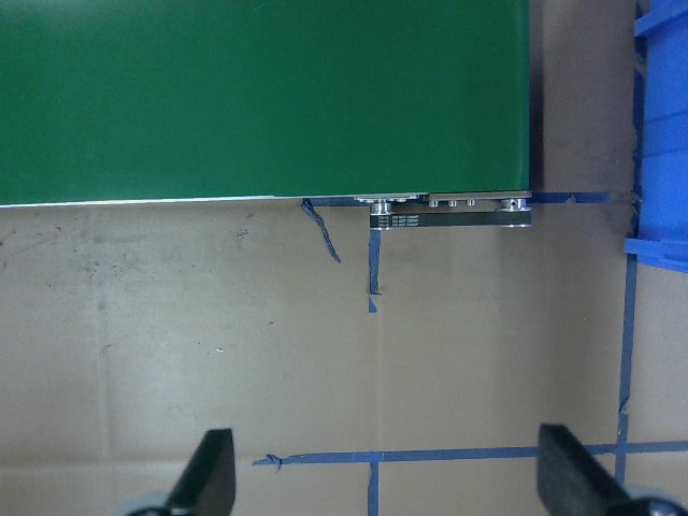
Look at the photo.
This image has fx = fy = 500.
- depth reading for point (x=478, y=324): 46.3 centimetres
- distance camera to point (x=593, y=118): 44.7 centimetres
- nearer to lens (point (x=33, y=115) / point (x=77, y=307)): Point (x=33, y=115)
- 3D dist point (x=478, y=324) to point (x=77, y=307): 36.4 centimetres
